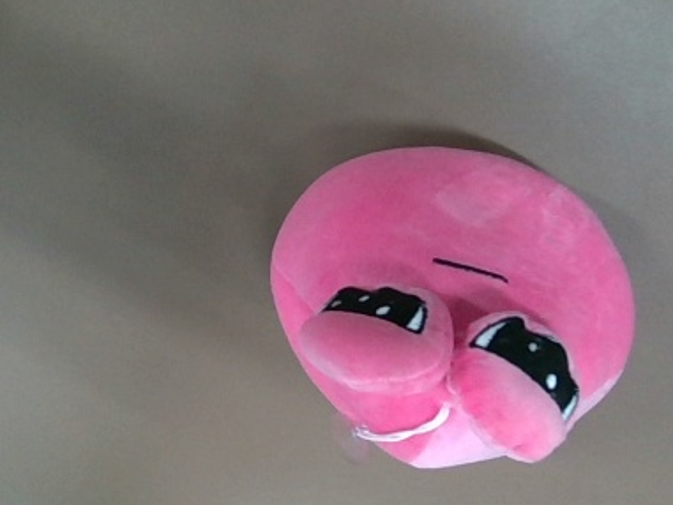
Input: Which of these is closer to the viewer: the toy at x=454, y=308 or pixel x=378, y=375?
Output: pixel x=378, y=375
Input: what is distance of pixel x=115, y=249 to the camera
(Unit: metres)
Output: ~0.48 metres
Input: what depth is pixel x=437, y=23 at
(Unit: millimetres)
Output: ~379 millimetres
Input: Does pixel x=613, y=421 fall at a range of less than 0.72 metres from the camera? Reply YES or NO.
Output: YES
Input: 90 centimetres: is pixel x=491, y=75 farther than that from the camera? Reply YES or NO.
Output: NO
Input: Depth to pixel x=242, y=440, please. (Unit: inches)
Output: ~20 inches
